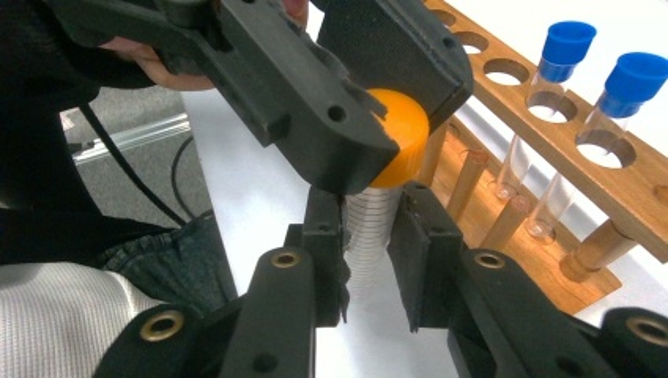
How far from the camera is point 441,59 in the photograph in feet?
0.22

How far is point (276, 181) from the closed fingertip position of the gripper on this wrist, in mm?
148

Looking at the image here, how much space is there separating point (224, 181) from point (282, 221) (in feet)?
0.19

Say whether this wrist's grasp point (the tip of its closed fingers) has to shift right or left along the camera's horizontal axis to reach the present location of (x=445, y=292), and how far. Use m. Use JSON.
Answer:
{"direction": "right", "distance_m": 0.017}

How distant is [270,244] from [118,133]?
4.229 ft

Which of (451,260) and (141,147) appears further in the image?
(141,147)

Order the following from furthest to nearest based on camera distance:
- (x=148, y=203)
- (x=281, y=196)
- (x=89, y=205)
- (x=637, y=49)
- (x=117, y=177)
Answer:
1. (x=117, y=177)
2. (x=148, y=203)
3. (x=89, y=205)
4. (x=637, y=49)
5. (x=281, y=196)

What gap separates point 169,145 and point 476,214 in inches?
47.73

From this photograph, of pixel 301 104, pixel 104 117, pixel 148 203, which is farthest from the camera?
pixel 104 117

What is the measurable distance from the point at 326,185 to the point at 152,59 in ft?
0.35

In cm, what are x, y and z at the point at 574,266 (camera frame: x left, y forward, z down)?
(-12.5, 17.6, 4.1)

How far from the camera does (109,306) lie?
227mm

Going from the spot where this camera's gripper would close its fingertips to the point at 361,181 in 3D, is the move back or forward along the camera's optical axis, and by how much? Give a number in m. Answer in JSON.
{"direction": "back", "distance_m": 0.046}

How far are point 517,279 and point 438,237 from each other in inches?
0.65

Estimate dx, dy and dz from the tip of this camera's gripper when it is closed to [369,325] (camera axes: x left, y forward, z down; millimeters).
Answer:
(-11, 76, 69)

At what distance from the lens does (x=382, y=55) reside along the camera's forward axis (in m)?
0.08

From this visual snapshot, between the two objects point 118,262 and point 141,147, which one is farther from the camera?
point 141,147

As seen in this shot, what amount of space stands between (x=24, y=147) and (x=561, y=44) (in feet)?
1.24

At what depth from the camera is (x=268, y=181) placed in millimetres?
251

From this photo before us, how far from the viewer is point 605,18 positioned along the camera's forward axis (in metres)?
0.35

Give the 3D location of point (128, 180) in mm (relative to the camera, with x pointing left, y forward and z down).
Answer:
(671, 1116, -26)

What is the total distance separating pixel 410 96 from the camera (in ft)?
0.27

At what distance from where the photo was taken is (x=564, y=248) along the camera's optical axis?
0.631 feet

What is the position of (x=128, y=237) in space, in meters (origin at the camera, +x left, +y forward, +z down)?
(0.205, 0.340, 0.049)

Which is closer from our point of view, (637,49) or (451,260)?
(451,260)

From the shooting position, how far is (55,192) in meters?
0.33

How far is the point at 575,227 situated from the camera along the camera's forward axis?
217mm
